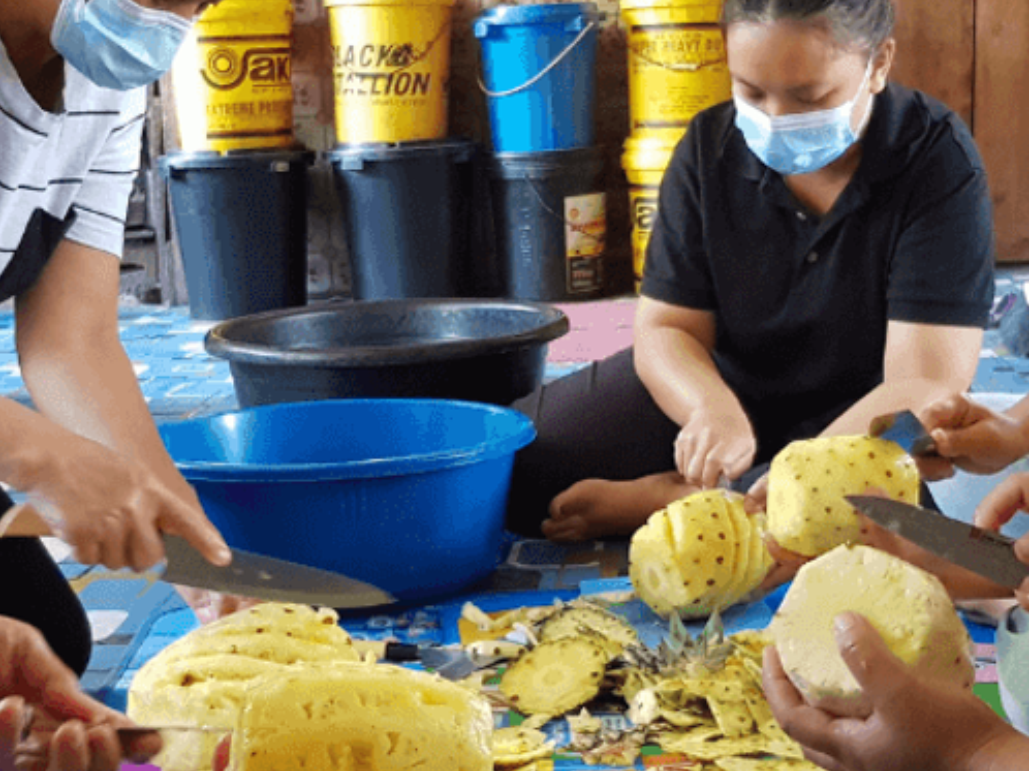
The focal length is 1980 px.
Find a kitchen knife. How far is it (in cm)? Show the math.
Pixel: (234, 573)
Edge pixels: (1, 523), (391, 602)
Size in the image = sqrt((391 - 1)^2 + (602 - 523)^2) = 398 px
Physical size ≈ 28.7 cm
Distance from the camera = focal length * physical size / size in the image = 1980 * 28.7 / 398 = 142.8 cm
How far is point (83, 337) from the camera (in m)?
1.77
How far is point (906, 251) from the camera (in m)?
2.12
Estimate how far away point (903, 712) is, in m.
1.03
